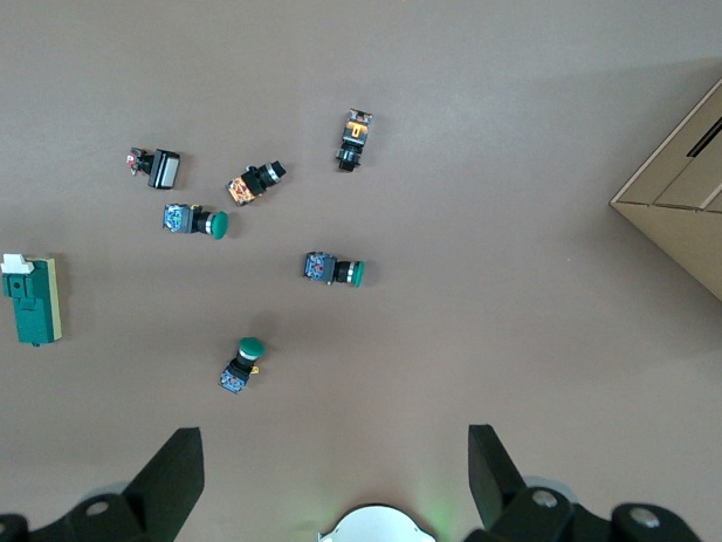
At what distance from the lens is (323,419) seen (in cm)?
68.9

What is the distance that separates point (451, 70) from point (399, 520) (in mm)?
663

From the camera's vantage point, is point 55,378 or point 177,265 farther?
point 55,378

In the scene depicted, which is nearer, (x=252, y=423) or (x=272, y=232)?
(x=272, y=232)

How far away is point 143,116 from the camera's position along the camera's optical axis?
0.605m

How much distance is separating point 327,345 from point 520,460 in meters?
0.349

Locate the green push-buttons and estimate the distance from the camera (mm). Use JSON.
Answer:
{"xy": [252, 348], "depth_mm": 640}

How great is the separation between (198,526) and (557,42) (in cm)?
89.1

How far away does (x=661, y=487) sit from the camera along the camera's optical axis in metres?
0.696

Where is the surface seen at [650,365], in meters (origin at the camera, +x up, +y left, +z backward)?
(-0.140, -0.426, -0.658)

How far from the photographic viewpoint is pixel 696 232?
1.583 ft

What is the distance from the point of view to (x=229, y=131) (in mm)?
606

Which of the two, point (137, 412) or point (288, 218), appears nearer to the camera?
point (288, 218)

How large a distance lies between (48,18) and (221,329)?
466mm

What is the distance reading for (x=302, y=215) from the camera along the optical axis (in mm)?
626

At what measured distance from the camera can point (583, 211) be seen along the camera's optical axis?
61.5 centimetres

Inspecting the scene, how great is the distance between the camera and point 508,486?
113mm

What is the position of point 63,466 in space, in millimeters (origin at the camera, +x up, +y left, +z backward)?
(-310, 472, -719)
